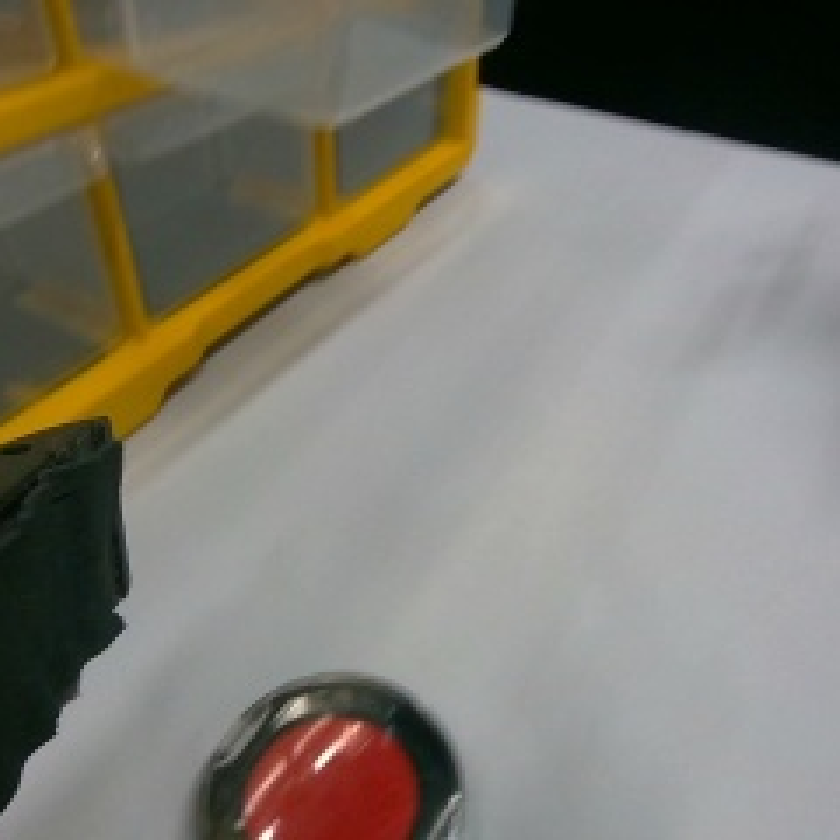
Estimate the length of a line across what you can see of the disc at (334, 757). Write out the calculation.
True size ≈ 5.9 cm
Endpoints: (211, 757), (453, 757)
Apparent size = 453 − 211 = 242 px
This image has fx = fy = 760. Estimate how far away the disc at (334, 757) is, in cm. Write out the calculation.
Depth = focal length × true size ÷ apparent size = 760 × 5.9 ÷ 242 = 18.5 cm
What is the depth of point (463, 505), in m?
0.26
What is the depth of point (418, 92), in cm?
39.9
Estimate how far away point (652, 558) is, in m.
0.25
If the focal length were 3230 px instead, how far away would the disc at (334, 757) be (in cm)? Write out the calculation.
Depth = focal length × true size ÷ apparent size = 3230 × 5.9 ÷ 242 = 78.7 cm
